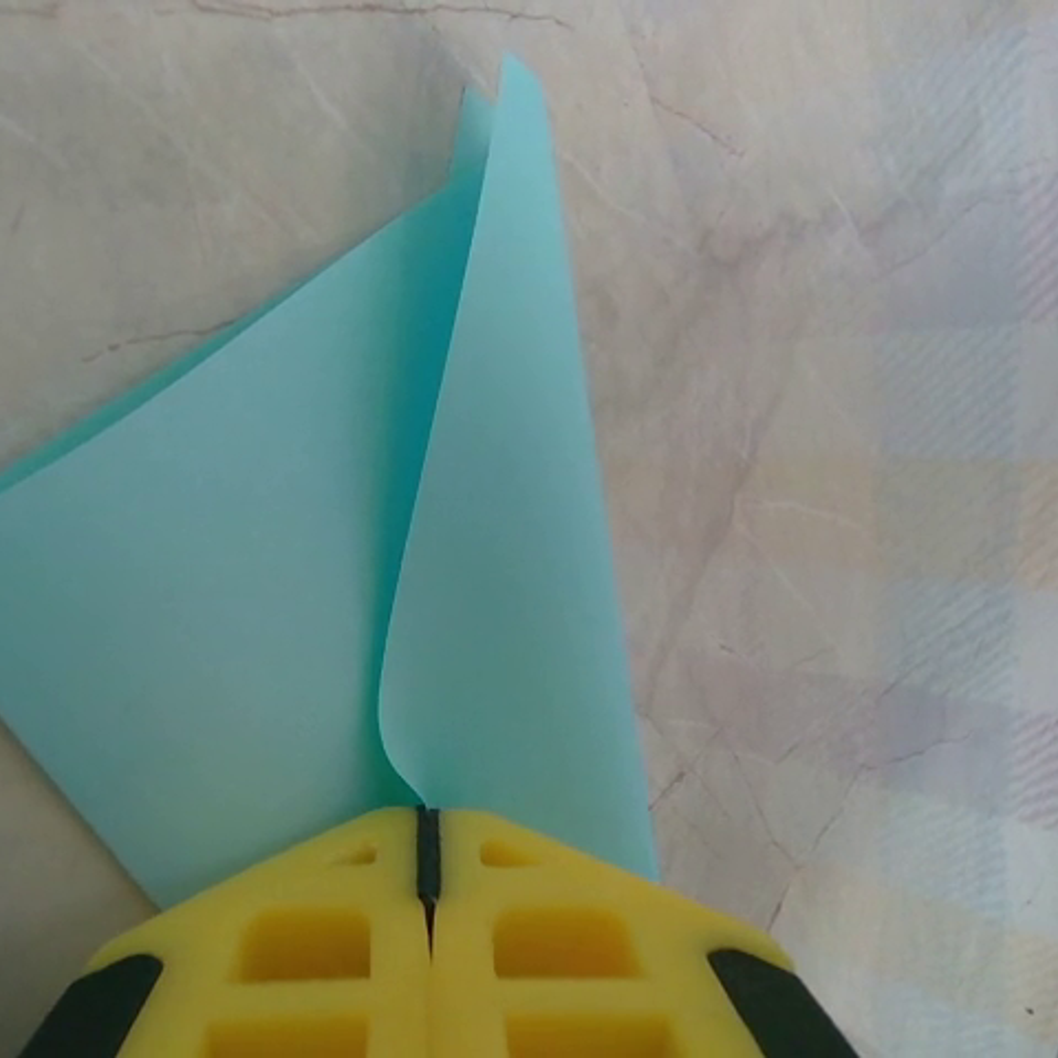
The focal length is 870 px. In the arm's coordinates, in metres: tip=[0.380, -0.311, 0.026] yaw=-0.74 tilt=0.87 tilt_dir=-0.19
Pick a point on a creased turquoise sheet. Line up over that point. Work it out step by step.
Creased turquoise sheet: pixel (296, 594)
Going straight down, the gripper lands at: (398, 846)
Error right in the image ~ -0.015 m
Error up in the image ~ 0.030 m
Image right, in the arm's axes = (cos(yaw), sin(yaw)) = (cos(-0.74), sin(-0.74)) = (0.738, -0.674)
Image up, in the arm's axes = (-sin(yaw), cos(yaw)) = (0.674, 0.738)
Move = error right * image right + error up * image up = -0.015 * (0.738, -0.674) + 0.030 * (0.674, 0.738) = (0.009, 0.032) m
New position = tip + move = (0.380, -0.311) + (0.009, 0.032) = (0.389, -0.279) m
Distance to move = sqrt(0.009**2 + 0.032**2) = 0.033 m
Lined up to begin with (within 0.02 m)? 0.033 >= 0.02, so no
